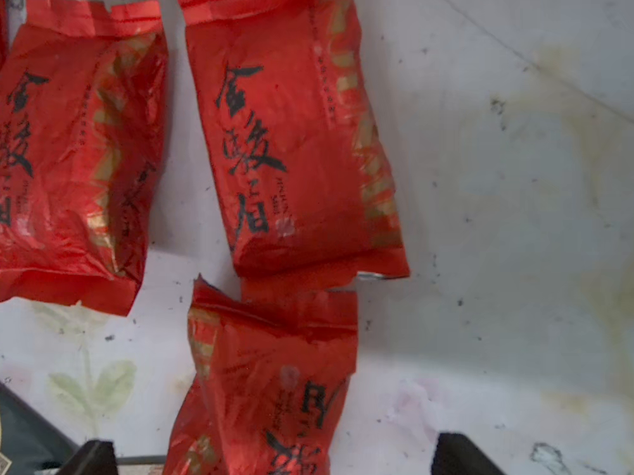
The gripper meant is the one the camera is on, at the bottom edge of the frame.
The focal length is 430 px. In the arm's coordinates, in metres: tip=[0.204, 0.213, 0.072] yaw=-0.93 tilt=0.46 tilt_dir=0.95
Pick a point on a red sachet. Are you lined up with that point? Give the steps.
Red sachet: pixel (261, 405)
Spot straight below the gripper: (289, 395)
Error right in the picture ~ -0.009 m
Error up in the picture ~ -0.003 m
Picture right, in the arm's axes = (cos(yaw), sin(yaw)) = (cos(-0.93), sin(-0.93)) = (0.598, -0.802)
Picture up, in the arm's axes = (-sin(yaw), cos(yaw)) = (0.802, 0.598)
Move = error right * picture right + error up * picture up = -0.009 * (0.598, -0.802) + (-0.003) * (0.802, 0.598) = (-0.008, 0.005) m
Goal = tip + move = (0.204, 0.213) + (-0.008, 0.005) = (0.196, 0.218) m
Length of the move = sqrt((-0.008)**2 + 0.005**2) = 0.009 m
Lined up (within 0.02 m)? 0.009 < 0.02, so yes
